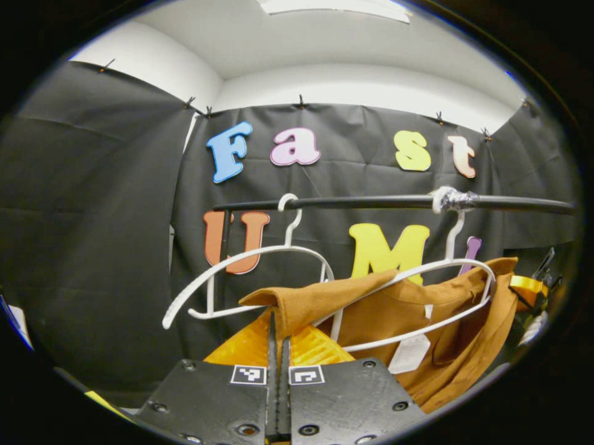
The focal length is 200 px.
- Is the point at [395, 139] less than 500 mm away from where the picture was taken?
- No
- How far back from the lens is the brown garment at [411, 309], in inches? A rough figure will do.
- I'd say 6 in.
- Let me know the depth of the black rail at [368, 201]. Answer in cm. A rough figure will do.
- The black rail at [368, 201] sits about 22 cm away.
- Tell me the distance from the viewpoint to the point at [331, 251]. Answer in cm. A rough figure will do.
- About 72 cm.
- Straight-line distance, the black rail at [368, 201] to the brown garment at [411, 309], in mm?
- I'd say 142 mm.
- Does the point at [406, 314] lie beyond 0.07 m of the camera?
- Yes
